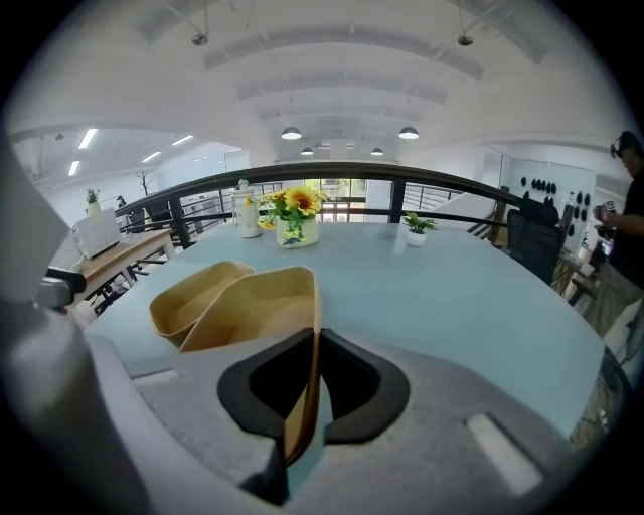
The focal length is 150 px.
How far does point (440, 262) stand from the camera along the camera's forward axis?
0.34 m

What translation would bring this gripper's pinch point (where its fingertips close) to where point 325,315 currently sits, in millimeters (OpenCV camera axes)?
(18, 35, 108)

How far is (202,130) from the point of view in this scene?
2141 mm

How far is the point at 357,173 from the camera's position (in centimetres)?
65.6

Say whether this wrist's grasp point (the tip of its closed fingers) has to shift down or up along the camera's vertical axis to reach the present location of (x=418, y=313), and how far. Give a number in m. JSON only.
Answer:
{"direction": "down", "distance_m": 0.037}

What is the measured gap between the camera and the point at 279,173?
672 mm

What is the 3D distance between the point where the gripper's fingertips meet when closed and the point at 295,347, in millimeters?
26

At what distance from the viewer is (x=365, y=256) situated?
1.222ft

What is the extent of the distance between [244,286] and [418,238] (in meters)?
0.46

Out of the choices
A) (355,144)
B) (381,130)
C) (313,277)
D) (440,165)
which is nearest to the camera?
(313,277)

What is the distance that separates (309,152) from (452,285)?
6380 mm

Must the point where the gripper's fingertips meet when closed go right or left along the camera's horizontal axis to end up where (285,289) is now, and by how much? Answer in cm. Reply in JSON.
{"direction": "left", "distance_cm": 3.0}

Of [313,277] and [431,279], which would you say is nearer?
[313,277]

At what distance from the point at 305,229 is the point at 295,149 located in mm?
6255

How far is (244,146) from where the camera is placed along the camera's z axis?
3.66 m

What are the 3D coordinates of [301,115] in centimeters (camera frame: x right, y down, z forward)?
(-49.2, -419.2, 362.7)

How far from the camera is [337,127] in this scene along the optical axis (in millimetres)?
4199

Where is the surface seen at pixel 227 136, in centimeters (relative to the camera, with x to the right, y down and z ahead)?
(-222.8, -294.6, 290.1)

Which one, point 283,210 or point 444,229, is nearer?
point 283,210

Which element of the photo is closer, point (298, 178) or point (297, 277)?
point (297, 277)

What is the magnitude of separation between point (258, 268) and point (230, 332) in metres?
0.20

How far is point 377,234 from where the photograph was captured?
519 mm

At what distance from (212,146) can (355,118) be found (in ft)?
14.58

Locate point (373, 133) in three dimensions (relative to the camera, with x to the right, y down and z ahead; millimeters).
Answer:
(1906, -4150, 4234)

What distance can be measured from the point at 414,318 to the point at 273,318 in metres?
0.20

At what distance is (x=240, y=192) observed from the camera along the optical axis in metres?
0.45

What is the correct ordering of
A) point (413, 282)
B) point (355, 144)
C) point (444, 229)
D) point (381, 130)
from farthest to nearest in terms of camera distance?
1. point (355, 144)
2. point (381, 130)
3. point (444, 229)
4. point (413, 282)
